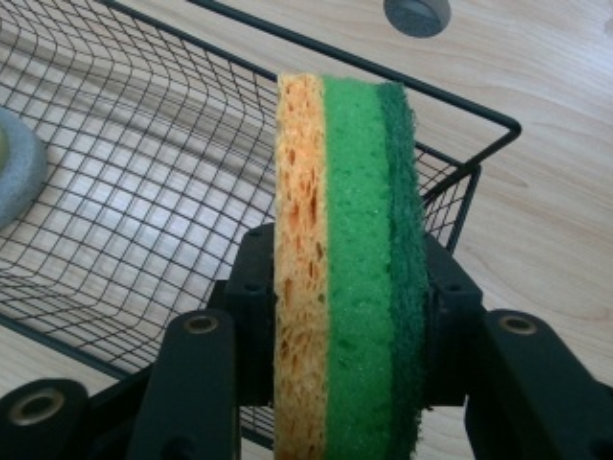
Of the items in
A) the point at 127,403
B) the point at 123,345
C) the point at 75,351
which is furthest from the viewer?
the point at 123,345

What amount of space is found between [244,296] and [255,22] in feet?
0.39

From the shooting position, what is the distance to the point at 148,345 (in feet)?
0.75

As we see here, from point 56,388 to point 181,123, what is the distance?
0.23 metres

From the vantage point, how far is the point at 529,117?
289 millimetres

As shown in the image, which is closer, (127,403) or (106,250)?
(127,403)

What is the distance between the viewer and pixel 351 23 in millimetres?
295

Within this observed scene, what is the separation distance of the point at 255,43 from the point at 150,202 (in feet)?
0.43

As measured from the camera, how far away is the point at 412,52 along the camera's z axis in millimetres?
294

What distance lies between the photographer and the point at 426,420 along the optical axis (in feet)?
0.78

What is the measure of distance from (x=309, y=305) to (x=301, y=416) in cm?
2.0

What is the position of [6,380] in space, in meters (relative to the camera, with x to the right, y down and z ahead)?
(-0.163, 0.082, 0.221)

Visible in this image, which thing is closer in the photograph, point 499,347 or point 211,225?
point 499,347

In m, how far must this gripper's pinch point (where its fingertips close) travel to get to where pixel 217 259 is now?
0.15

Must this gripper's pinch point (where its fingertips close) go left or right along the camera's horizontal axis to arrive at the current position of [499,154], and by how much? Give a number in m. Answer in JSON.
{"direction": "right", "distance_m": 0.122}

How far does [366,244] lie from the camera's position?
0.08m

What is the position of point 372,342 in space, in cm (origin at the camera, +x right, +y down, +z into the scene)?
(1.2, 2.0, 7.3)

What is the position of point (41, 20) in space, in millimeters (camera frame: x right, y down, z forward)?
(-178, -141, 274)

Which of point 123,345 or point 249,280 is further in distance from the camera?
point 123,345

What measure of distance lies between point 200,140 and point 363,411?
0.739ft

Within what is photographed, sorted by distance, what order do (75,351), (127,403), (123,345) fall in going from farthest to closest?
(123,345), (75,351), (127,403)

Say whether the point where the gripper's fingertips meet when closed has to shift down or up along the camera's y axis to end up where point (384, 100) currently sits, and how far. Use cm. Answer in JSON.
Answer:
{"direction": "up", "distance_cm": 3.5}

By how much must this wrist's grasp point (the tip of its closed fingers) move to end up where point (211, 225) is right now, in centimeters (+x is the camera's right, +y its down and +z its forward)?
(-6.5, -1.1, 14.1)

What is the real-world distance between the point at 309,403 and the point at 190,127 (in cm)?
22.9

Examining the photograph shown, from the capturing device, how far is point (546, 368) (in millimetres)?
63

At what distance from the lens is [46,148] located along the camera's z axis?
0.841ft

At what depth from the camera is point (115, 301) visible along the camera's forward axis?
23.7 centimetres
